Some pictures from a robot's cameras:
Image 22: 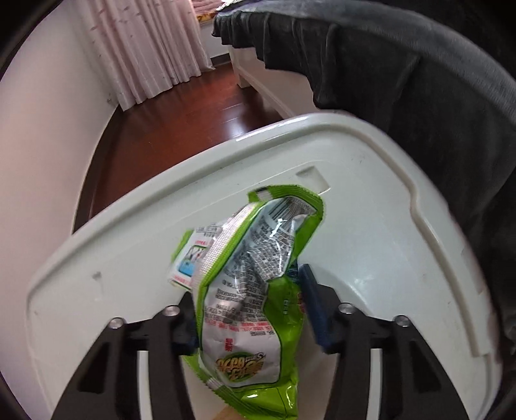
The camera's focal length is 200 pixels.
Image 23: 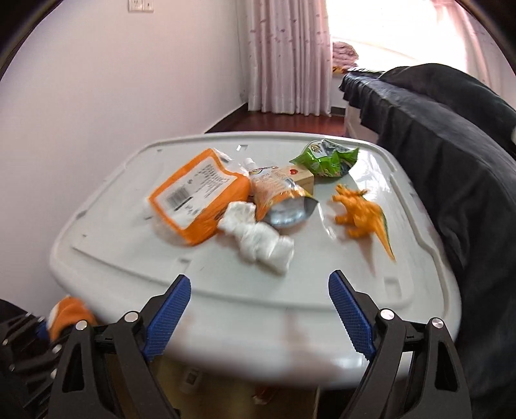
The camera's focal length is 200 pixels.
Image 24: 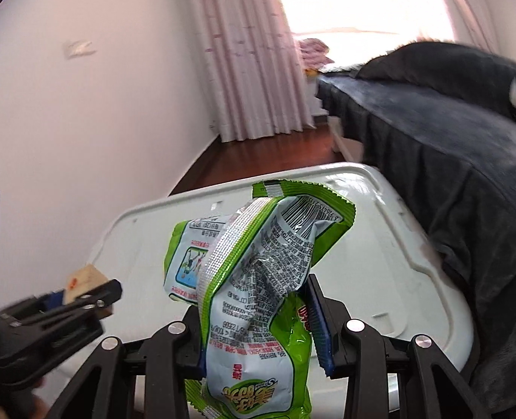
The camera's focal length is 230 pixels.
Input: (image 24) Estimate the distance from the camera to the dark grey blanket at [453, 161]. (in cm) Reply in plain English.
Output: 19.1 centimetres from the camera.
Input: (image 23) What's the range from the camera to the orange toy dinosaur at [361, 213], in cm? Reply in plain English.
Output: The orange toy dinosaur at [361, 213] sits about 19.4 centimetres away.
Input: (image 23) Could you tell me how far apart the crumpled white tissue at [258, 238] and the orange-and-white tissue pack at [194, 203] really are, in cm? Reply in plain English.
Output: Just about 9.4 centimetres.
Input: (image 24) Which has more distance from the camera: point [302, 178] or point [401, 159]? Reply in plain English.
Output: Looks like point [302, 178].
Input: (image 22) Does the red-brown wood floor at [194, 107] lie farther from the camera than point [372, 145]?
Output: yes
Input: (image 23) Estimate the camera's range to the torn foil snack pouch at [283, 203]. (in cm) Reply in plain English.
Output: Its depth is about 19.6 centimetres.
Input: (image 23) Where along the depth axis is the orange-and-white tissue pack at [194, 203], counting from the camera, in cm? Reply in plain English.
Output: That's 22.4 centimetres.
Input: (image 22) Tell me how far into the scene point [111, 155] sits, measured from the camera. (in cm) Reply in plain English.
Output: That's 91.1 centimetres.
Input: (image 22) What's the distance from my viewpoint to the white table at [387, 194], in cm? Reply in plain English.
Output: The camera is 13.9 centimetres from the white table at [387, 194].
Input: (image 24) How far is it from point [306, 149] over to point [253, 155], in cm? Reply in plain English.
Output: Straight line: 37.6 centimetres.
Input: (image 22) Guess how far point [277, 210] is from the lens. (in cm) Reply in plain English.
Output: 9.4 centimetres from the camera.
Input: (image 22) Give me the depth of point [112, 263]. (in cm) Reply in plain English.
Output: Estimated at 14.8 centimetres.
